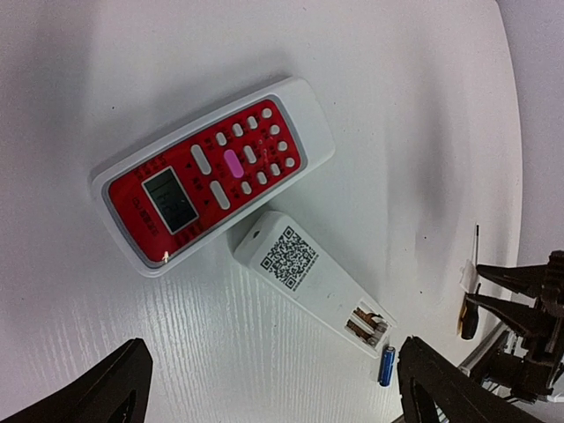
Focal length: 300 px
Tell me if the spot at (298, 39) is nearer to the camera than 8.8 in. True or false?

true

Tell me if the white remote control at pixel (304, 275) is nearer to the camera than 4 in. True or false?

false

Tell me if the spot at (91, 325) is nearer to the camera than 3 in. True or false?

false

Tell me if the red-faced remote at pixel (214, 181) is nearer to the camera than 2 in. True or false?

false

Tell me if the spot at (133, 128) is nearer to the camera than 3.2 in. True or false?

false

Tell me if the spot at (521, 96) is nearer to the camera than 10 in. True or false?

false

